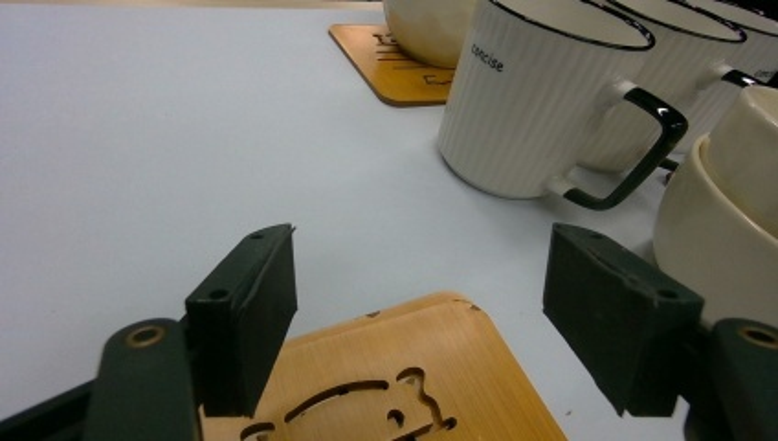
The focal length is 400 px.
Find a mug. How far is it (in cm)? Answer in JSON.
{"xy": [555, 52], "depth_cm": 17.5}
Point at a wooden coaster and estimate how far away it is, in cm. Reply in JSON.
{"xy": [410, 83], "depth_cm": 31.3}
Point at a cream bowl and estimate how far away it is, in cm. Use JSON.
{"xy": [714, 250], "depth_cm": 16.6}
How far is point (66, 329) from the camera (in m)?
0.140
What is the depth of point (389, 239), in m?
0.199
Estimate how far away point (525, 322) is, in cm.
18.0
